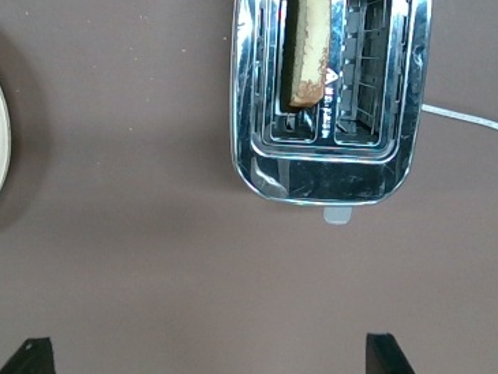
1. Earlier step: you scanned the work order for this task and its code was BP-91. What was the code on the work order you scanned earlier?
BP-91
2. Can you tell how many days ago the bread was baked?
No, I can't tell from the photo when the bread was baked.
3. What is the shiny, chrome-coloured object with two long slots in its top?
A toaster
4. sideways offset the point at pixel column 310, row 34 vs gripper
Right 0.058 metres.
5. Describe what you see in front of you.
A shiny two-slot toaster sits on a brownish-grey surface, with a piece of bread in its left slot and a pale cord running off to the right. The edge of a round, whitish object shows at the left, and a few crumbs are scattered on the surface. The dark tips of my gripper are visible along the bottom.
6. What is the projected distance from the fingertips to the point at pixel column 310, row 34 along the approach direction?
Approximately 0.224 metres.
